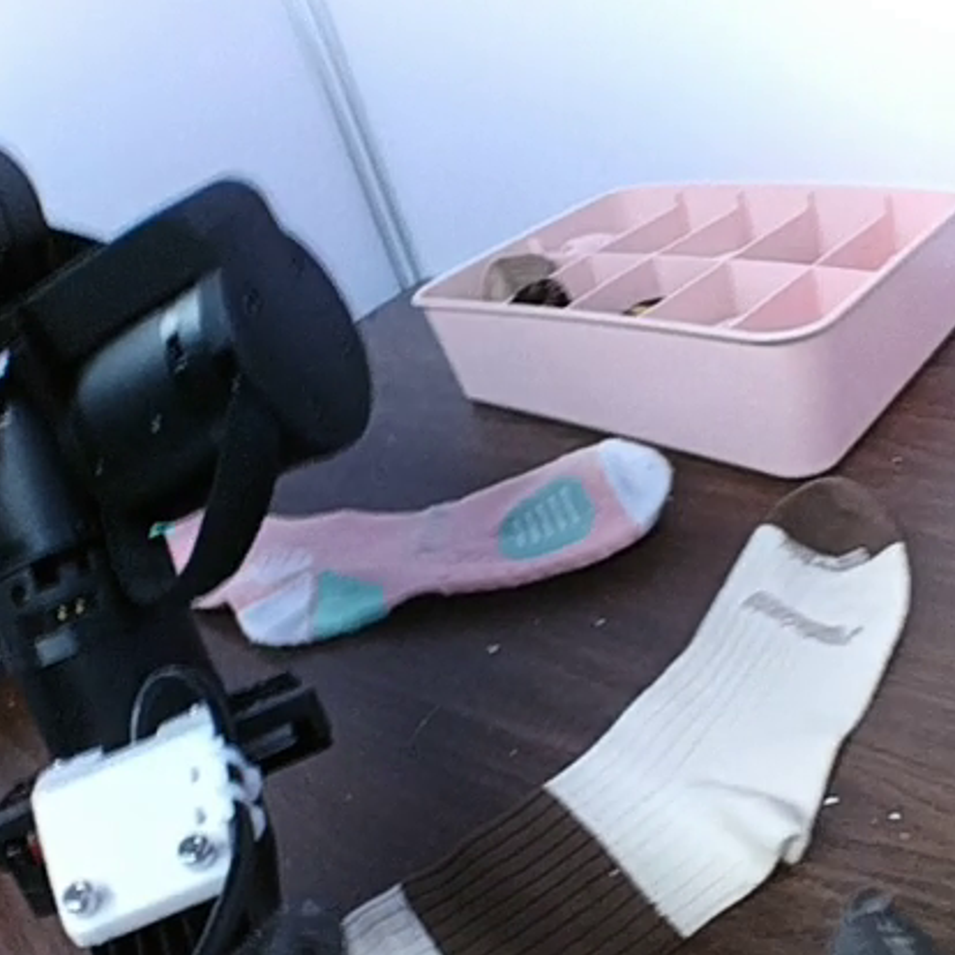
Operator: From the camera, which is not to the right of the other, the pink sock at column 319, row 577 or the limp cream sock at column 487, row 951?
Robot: The pink sock.
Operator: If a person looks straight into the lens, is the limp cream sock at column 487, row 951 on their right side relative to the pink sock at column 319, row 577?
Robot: No.
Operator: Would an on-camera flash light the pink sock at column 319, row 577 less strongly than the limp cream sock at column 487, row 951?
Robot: Yes.
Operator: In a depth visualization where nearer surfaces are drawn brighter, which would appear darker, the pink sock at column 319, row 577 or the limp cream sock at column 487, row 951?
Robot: The pink sock.
